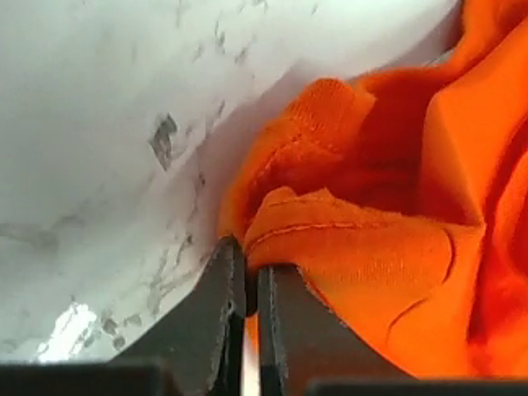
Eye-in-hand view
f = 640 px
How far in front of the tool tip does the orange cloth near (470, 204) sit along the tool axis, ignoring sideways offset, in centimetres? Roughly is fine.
~3 cm
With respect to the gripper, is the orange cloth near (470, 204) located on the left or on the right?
Right
